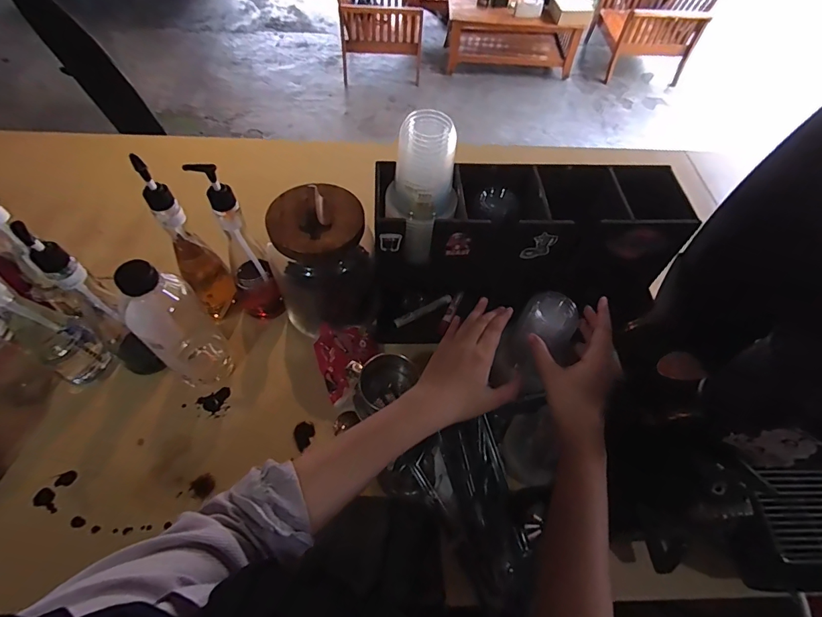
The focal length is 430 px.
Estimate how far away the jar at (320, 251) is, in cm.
63.1
